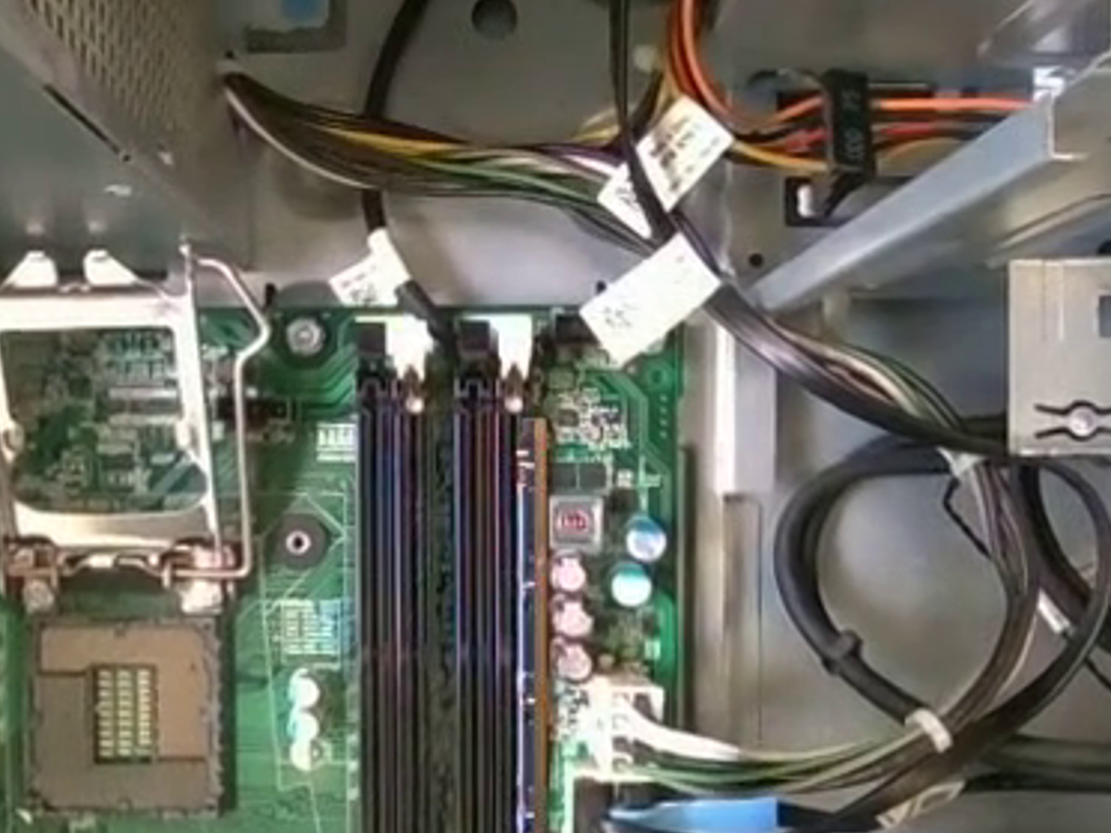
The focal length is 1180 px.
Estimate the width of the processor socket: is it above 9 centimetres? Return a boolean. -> False
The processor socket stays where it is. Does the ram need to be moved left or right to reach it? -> left
